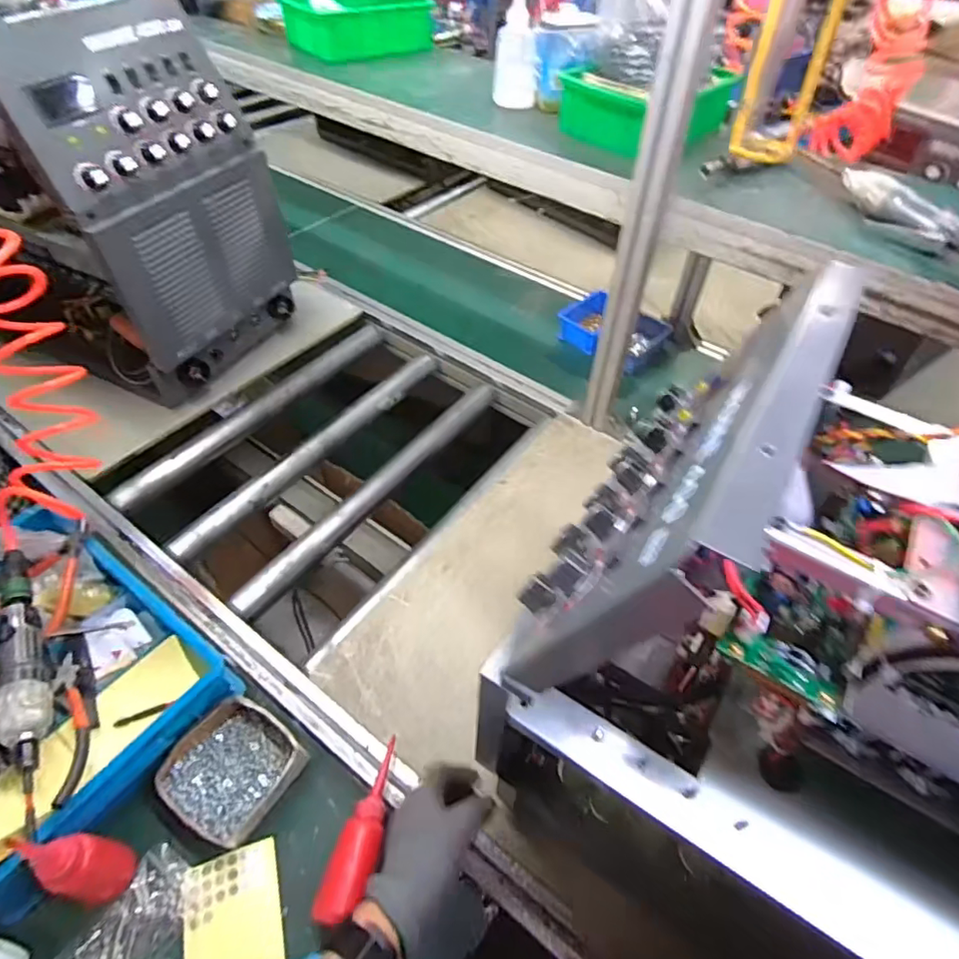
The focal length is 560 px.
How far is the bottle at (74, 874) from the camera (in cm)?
49.6
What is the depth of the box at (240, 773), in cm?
58.8
